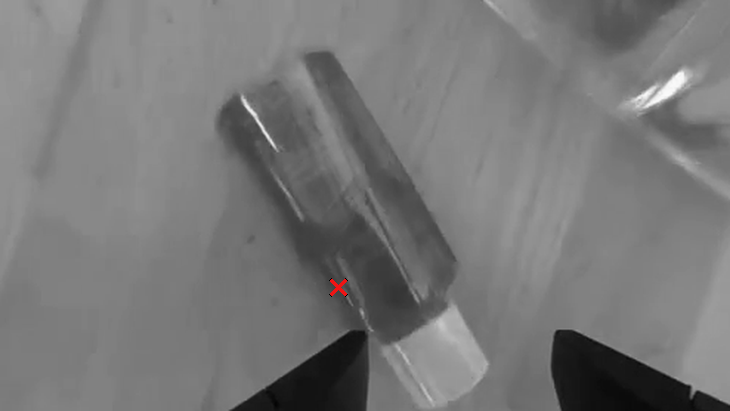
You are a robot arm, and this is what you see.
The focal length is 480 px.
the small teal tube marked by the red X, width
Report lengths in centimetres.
Something like 3.6 centimetres.
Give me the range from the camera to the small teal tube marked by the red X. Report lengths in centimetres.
Its depth is about 12.0 centimetres.
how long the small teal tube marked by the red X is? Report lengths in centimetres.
9.6 centimetres or so.
